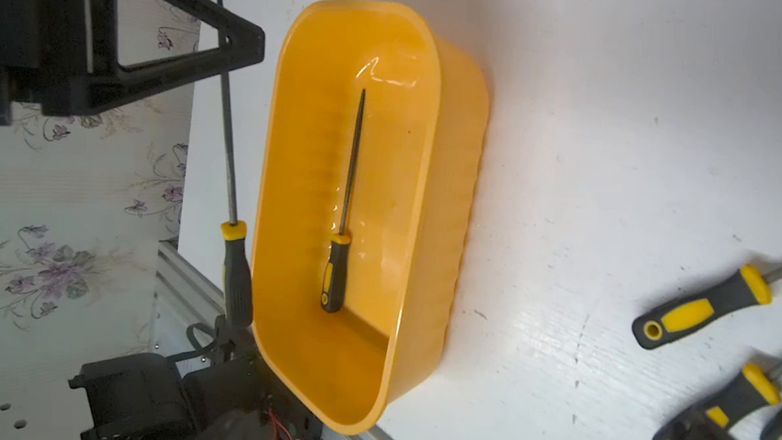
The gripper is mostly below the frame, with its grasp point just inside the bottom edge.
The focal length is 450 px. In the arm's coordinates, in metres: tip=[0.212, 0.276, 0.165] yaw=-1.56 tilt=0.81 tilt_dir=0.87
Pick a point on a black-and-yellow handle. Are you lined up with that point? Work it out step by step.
Black-and-yellow handle: at (684, 315)
Where the gripper would land if it went straight down: (653, 306)
Gap right in the picture ≈ 0.014 m
Gap up in the picture ≈ -0.001 m
Picture right, in the arm's axes = (cos(yaw), sin(yaw)) = (cos(-1.56), sin(-1.56)) = (0.011, -1.000)
Picture up, in the arm's axes = (-sin(yaw), cos(yaw)) = (1.000, 0.011)
Move = gap right × picture right + gap up × picture up = 0.014 × (0.011, -1.000) + (-0.001) × (1.000, 0.011) = (-0.001, -0.014) m
New position = tip + move = (0.212, 0.276) + (-0.001, -0.014) = (0.211, 0.262) m
Distance to move = √((-0.001)² + (-0.014)²) = 0.014 m
Lined up (within 0.02 m)? 0.014 < 0.02, so yes
